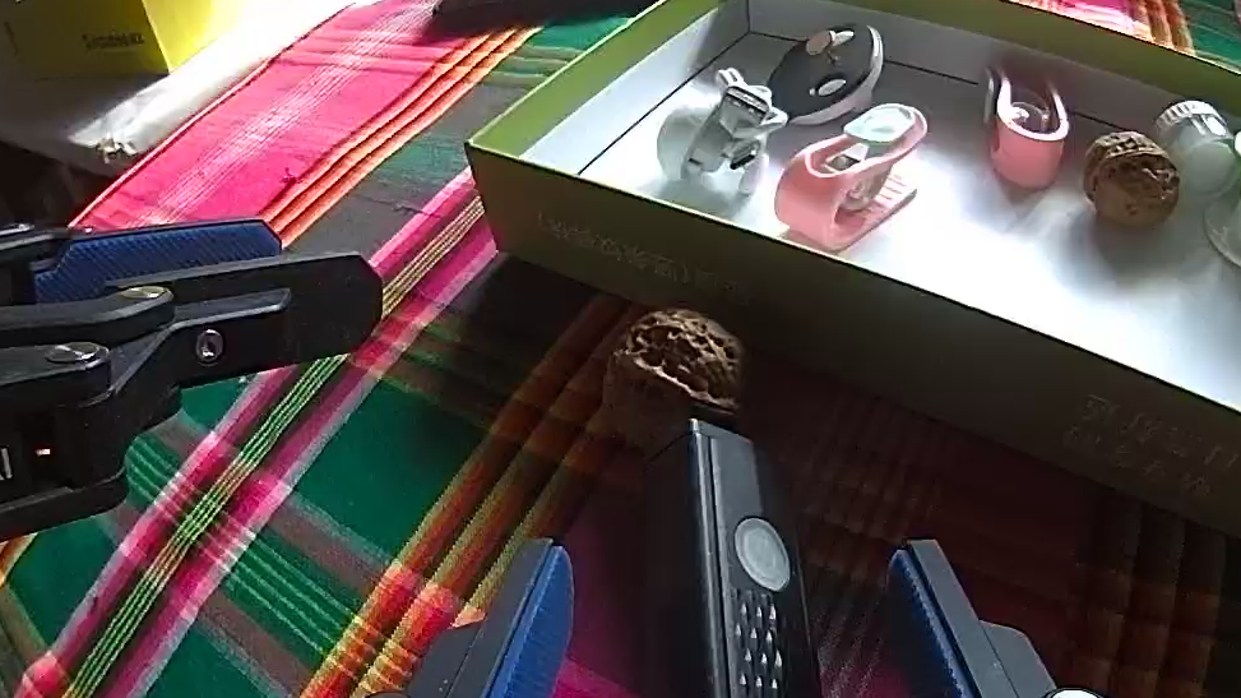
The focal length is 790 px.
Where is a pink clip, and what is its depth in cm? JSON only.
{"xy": [844, 181], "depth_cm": 18.4}
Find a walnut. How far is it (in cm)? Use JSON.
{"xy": [1128, 175], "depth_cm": 18.5}
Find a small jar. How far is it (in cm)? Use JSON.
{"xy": [1191, 129], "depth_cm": 19.1}
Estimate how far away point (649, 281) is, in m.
0.181
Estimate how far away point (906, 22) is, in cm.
24.8
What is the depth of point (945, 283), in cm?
19.0
